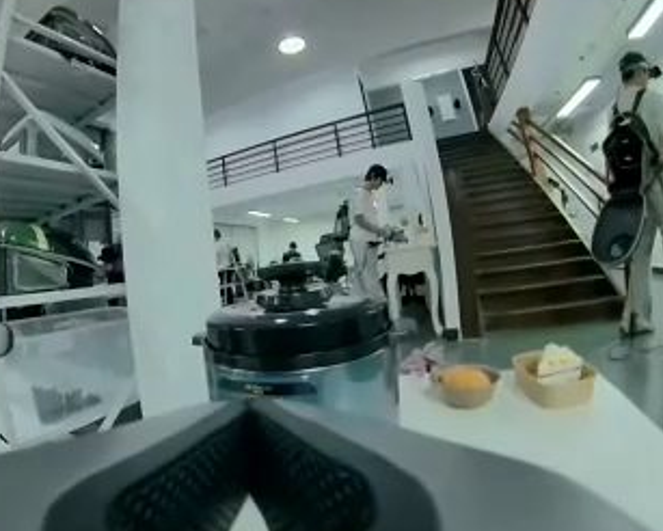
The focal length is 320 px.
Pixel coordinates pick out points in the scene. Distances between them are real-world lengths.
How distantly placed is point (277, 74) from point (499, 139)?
193.81 inches

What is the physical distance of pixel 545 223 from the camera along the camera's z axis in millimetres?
3419

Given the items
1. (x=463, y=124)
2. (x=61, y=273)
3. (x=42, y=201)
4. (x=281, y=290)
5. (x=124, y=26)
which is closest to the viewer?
(x=281, y=290)

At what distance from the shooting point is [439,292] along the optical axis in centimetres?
278.1

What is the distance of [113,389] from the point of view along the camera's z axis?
978mm

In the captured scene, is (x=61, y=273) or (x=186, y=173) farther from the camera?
(x=186, y=173)

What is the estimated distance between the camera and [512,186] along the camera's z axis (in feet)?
13.682

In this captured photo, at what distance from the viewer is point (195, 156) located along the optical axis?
1049 millimetres

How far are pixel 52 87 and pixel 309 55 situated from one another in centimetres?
692.2

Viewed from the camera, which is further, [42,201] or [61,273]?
[42,201]

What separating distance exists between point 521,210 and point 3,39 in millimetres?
4532

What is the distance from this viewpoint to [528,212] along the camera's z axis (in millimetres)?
3657

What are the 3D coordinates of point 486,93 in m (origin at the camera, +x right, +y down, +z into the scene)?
(3.132, -3.186, 5.777)

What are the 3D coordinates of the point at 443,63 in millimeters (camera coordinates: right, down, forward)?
(2632, -4277, 6429)

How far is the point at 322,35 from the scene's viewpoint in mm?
6104

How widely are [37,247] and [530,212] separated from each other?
435.2 cm

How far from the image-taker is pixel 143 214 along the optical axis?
0.900 metres

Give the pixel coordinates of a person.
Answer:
(642,186)
